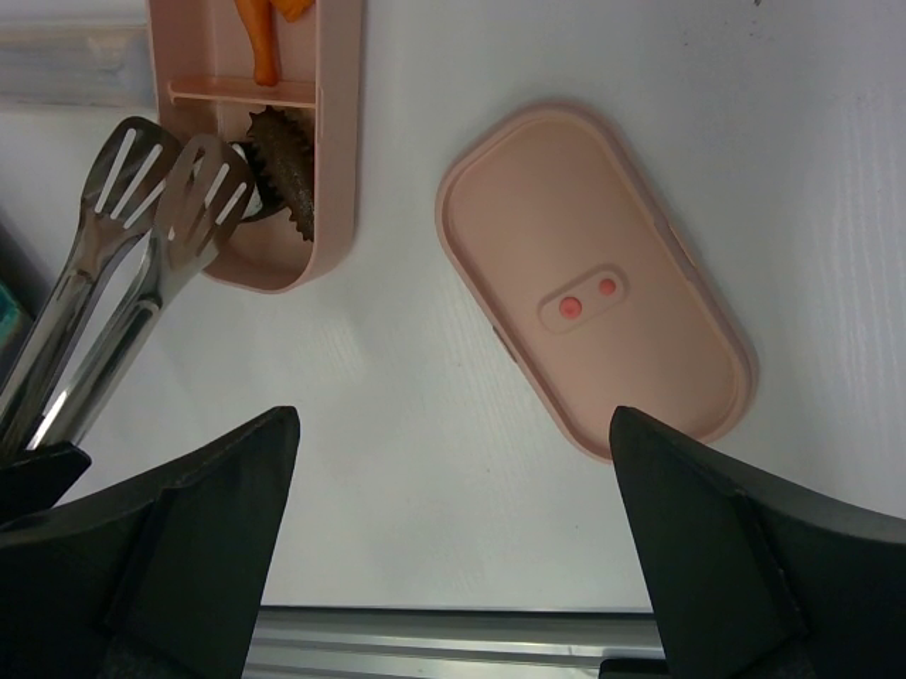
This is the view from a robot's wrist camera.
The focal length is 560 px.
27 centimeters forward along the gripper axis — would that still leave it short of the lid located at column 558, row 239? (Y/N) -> N.
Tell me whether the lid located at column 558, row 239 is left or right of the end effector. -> Right.
